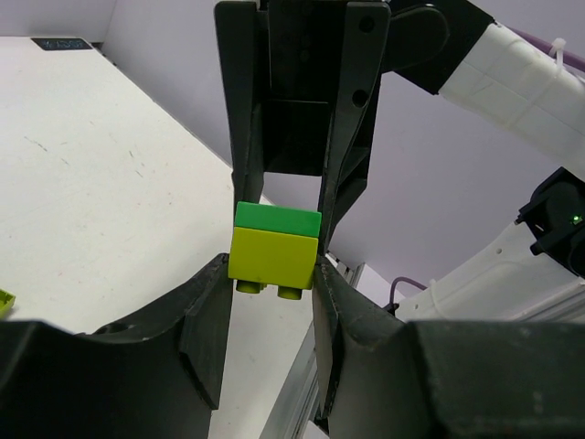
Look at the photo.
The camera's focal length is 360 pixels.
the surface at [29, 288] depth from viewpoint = 0.377 m
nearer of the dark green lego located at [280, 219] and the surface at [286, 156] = the dark green lego located at [280, 219]
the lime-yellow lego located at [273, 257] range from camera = 0.132 m
